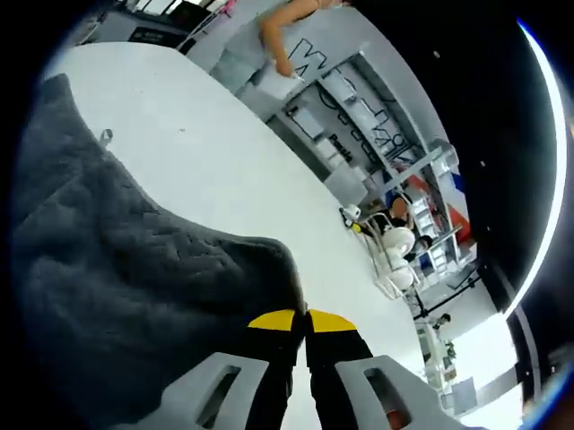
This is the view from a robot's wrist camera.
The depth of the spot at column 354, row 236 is 916 mm.
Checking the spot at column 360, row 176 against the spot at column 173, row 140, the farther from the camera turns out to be the spot at column 360, row 176.
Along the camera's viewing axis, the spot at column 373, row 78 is 1572 mm out.
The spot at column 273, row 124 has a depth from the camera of 2198 mm.
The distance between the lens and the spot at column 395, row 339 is 616 mm.
